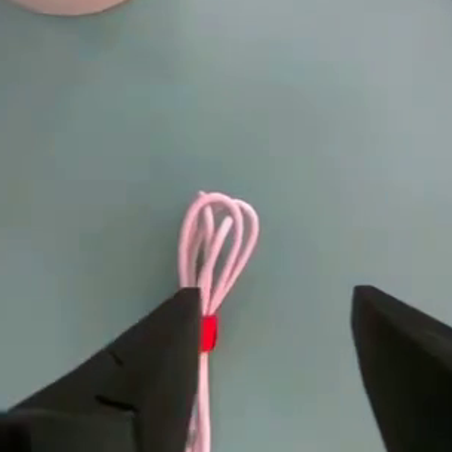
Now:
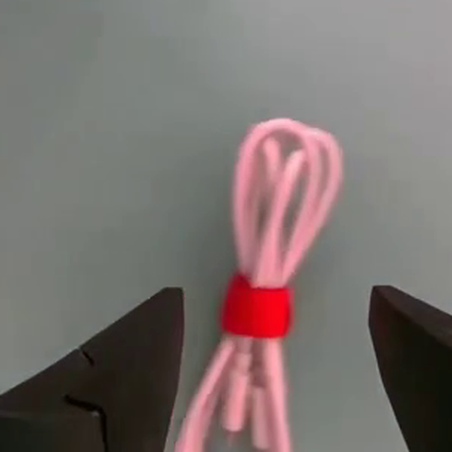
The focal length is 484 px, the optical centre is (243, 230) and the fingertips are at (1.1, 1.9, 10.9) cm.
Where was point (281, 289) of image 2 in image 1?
[209, 316]
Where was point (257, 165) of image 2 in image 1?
[198, 226]
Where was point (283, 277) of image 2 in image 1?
[210, 307]
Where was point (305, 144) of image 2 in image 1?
[234, 211]
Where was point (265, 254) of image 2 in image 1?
[202, 289]
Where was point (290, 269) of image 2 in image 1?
[216, 302]
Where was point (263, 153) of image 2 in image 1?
[203, 218]
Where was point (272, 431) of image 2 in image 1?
[198, 422]
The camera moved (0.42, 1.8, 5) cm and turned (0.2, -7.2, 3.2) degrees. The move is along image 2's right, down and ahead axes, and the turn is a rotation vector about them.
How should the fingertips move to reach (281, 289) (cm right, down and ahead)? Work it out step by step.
Same point in image 1: (209, 316)
Lens distortion: small
Without the rotation = (209, 316) rotated by (-0.2, 7.2, -3.2) degrees = (275, 318)
Parallax in y = 318 - 289 = 29 px
Pixels from centre = 318 - 230 = 88 px
Depth = (focal length * move down - pixels from centre * move ahead) / parallax = (484 * 1.8 - 88 * 5) / 29 = (871.2 - 440) / 29 = 431.2 / 29 = 14.9 cm
Right of the camera = (x - centre x) * depth / focal length = (281 - 243) * 14.9 / 484 = 1.2 cm
Down from the camera = (y - centre y) * depth / focal length = (289 - 230) * 14.9 / 484 = 1.8 cm
Offset = (right, down, depth) - fingertips = (1.2, 1.8, 14.9) - (1.1, 1.9, 10.9) = (0.1, -0.1, 4.0) cm
Between the fingers? no
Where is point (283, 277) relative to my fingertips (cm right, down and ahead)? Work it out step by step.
Same point in image 1: (210, 307)
Lens distortion: small
Without the rotation = (210, 307) rotated by (-0.2, 7.2, -3.2) degrees = (275, 309)
Parallax in y = 309 - 277 = 32 px
Pixels from centre = 309 - 230 = 79 px
Depth = (focal length * move down - pixels from centre * move ahead) / parallax = (484 * 1.8 - 79 * 5) / 32 = (871.2 - 395) / 32 = 476.2 / 32 = 14.9 cm
Right of the camera = (x - centre x) * depth / focal length = (283 - 243) * 14.9 / 484 = 1.2 cm
Down from the camera = (y - centre y) * depth / focal length = (277 - 230) * 14.9 / 484 = 1.4 cm
Offset = (right, down, depth) - fingertips = (1.2, 1.4, 14.9) - (1.1, 1.9, 10.9) = (0.1, -0.5, 4.0) cm
Between the fingers? no
